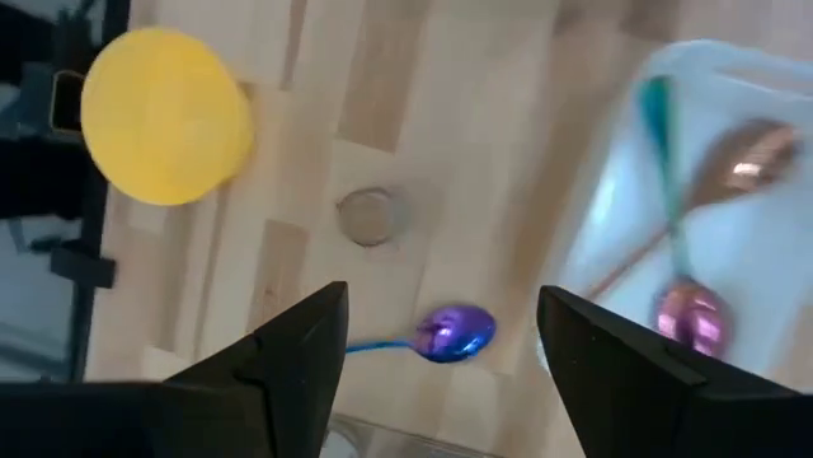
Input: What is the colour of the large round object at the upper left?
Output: The large round object at the upper left is yellow.
Input: The small round disc at 369,213 is how far from the camera?
Output: 0.267 metres
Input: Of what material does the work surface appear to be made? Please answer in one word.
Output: Wood
Input: Up or down, and how much, to bring the fingers in line with the blue spoon at 443,333 in the wrist camera picture?
Output: down by 0.127 metres
Input: Estimate the straight-line distance from the gripper tips to the white tray at 750,255.
Output: 0.290 metres
Input: Lateral offset, tool tip to the small round disc at 369,213?
Output: left by 0.036 metres
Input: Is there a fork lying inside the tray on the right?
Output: No, only spoons.
